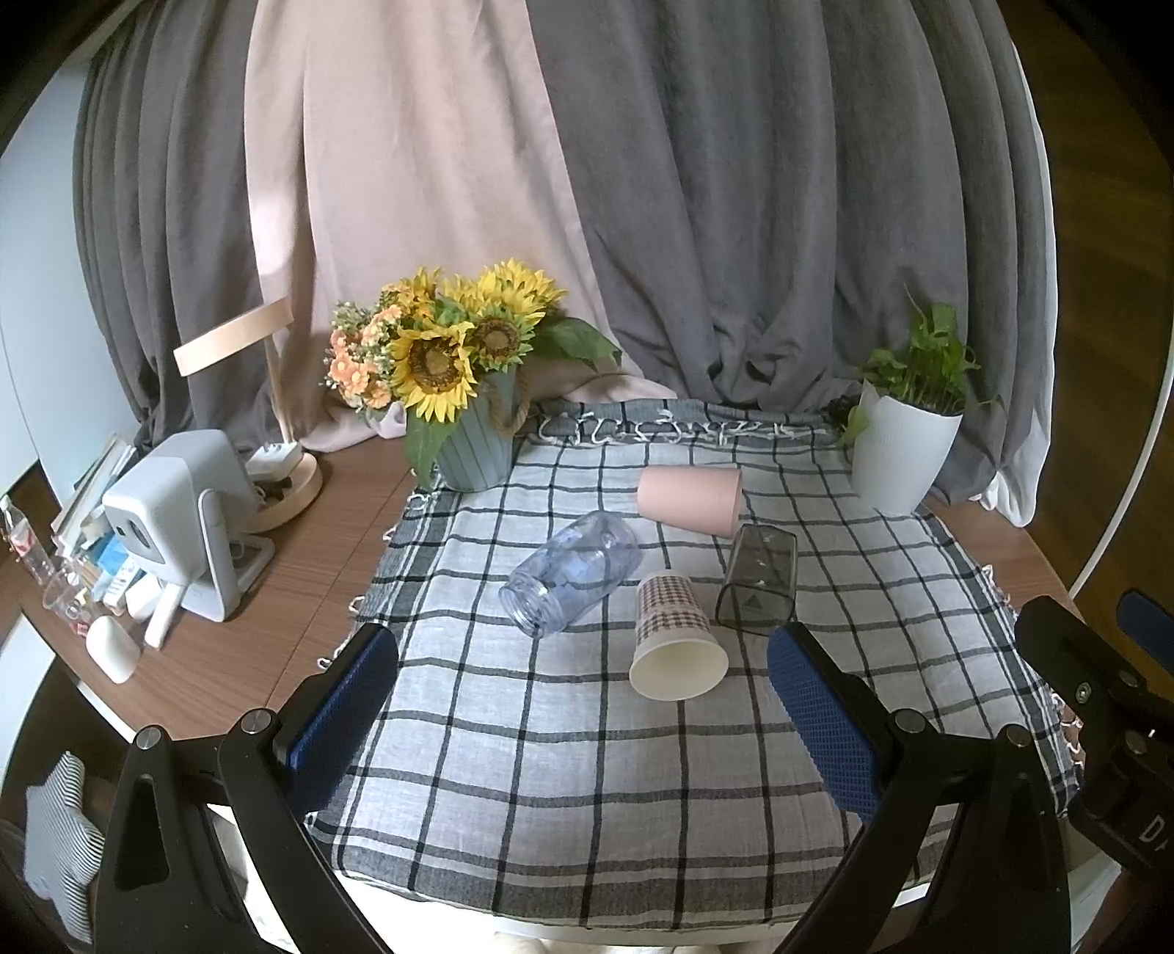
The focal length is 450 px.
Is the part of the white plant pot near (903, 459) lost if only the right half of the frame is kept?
no
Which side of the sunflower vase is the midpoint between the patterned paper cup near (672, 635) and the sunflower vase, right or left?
right
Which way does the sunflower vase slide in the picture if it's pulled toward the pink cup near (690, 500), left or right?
right
